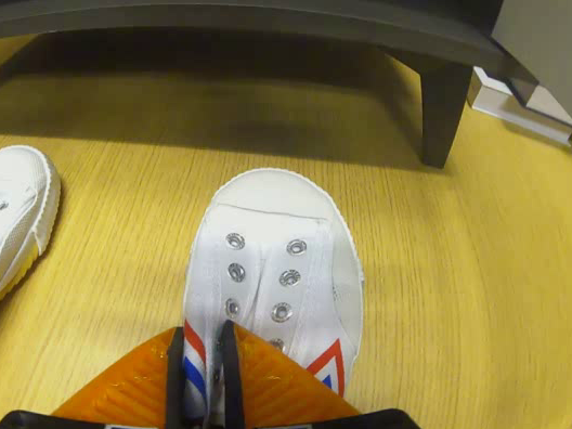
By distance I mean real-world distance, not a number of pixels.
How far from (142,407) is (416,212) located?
0.683 feet

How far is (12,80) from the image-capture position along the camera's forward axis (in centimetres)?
24.8

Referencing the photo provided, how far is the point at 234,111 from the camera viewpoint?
0.852 feet

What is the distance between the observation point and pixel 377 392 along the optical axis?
0.516 ft

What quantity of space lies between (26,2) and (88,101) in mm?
122

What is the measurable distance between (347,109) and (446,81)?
0.323 ft

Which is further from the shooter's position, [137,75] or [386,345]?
[137,75]

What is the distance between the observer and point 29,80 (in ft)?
0.825

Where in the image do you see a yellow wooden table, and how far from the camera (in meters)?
[484,247], 0.222 meters

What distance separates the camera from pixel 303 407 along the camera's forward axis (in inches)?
3.43

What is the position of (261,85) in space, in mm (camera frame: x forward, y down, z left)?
(284, -128, 17)

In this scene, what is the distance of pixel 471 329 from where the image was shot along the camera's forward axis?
0.605ft

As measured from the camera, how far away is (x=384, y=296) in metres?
0.190

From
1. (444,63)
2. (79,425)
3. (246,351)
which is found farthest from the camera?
(444,63)

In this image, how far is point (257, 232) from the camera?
157 mm

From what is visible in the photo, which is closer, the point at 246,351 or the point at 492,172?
the point at 246,351

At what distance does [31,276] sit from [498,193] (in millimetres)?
351

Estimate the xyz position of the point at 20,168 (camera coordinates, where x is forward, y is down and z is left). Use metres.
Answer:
(0.165, -0.030, 0.162)
